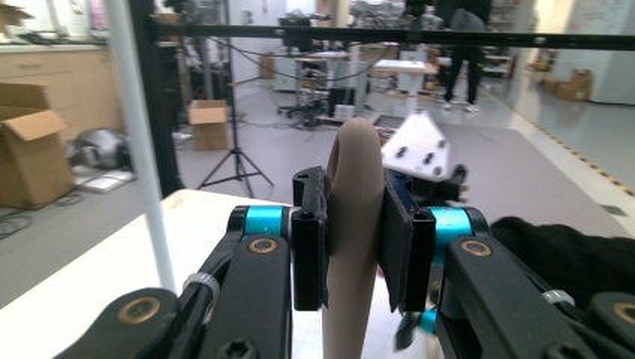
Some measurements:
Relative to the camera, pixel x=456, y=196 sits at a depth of 24.4 centimeters.
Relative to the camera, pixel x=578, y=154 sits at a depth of 316.4 centimeters.
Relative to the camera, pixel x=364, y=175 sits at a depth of 9.0 centimeters.
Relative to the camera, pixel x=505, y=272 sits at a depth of 6.1 centimeters.
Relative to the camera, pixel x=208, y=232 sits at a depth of 60.8 centimeters.
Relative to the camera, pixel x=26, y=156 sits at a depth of 173.4 centimeters.
